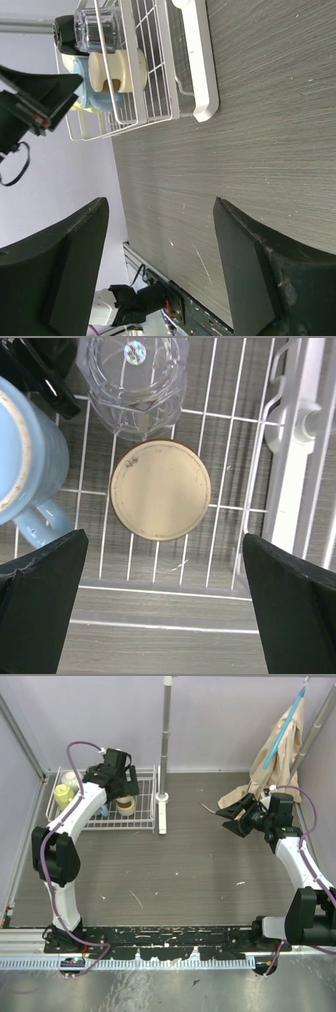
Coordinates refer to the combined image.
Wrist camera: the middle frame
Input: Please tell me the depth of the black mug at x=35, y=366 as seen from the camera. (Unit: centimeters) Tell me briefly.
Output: Somewhere near 17.7 cm.
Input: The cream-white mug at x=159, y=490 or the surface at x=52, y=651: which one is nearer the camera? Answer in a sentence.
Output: The nearer one is the surface at x=52, y=651.
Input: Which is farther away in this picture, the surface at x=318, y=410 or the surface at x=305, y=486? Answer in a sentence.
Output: The surface at x=305, y=486, it's more distant.
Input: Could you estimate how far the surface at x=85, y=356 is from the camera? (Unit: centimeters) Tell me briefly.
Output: Somewhere near 15.6 cm.
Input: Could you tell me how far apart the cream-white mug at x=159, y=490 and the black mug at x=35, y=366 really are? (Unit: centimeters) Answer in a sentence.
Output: The distance is about 11.5 cm.
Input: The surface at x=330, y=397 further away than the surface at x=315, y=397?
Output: No.
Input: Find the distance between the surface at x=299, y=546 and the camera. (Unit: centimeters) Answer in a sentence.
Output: Its depth is about 20.9 cm.
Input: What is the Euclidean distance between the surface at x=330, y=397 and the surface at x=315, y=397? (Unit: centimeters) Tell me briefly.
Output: roughly 9.6 cm
